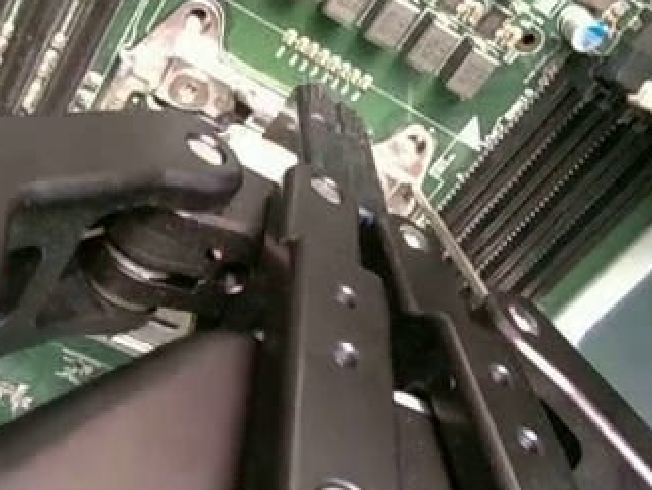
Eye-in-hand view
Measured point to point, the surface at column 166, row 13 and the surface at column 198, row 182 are 7.4 centimetres apart.
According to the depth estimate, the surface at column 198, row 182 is 10.9 centimetres from the camera.
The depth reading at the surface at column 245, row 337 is 9.2 centimetres.
